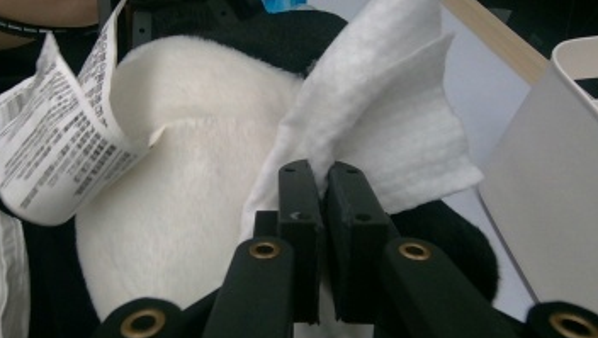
Input: quick check: the spot at (x=512, y=304) or the spot at (x=306, y=291) closer to cam?
Output: spot at (x=306, y=291)
Input: Length of the straight line joining the spot at (x=94, y=315) and the spot at (x=306, y=291)? Use millimetres. No need to be exact. Number only.
Output: 372
Input: Along the viewing direction, how far away is the spot at (x=350, y=92)? Use millimetres. No need to be exact. Number only.
Output: 104
Input: Based on this photo, what's the distance between the spot at (x=552, y=172) and the spot at (x=24, y=24)? Use millimetres. No need to be exact. Number only.
Output: 442
